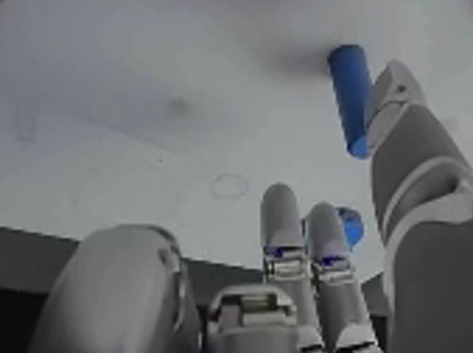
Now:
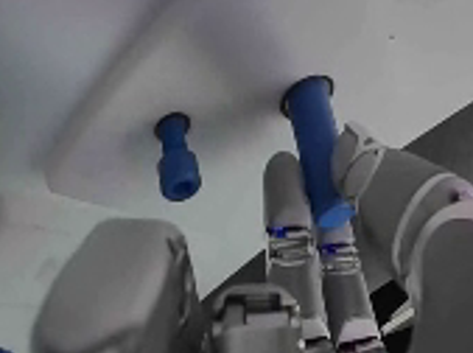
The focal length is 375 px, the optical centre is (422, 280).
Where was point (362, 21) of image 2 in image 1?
out of view
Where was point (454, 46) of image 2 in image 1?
out of view
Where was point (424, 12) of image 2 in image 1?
out of view
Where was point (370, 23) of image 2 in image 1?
out of view
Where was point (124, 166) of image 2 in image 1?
out of view
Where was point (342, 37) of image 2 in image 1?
out of view
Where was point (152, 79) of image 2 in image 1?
out of view
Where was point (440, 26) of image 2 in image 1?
out of view
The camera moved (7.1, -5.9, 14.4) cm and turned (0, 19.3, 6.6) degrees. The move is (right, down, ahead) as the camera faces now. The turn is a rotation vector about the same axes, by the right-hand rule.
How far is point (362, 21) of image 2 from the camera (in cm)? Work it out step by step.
In image 1: out of view, so can't triangulate
Depth by eye ≈ 12.3 cm
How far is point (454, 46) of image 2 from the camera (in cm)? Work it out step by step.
In image 1: out of view, so can't triangulate
Depth by eye ≈ 17.1 cm
